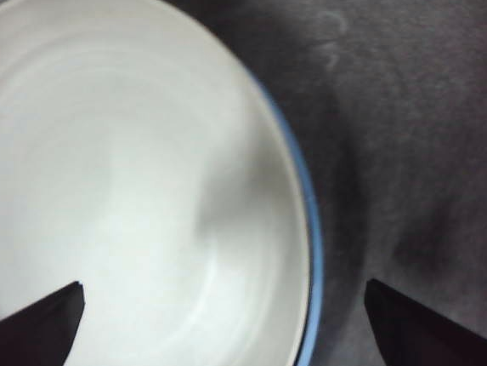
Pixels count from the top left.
Query: How far must I translate sideways so my jaws align with the white plate near (x=121, y=163) (cm)? Reply in plain English.
Result: Roughly 5.0cm left.
Query: How far does the TCP still need to travel forward to reach the level of the white plate near (x=121, y=163) (cm)? Reply in plain English.
Result: 7.5cm in the pointing direction.
Query: What up/down adjustment of the end effector, in its own frame, centers it on the white plate near (x=121, y=163) (cm)? Reply in plain English.
Result: Nudge it 2.2cm up.
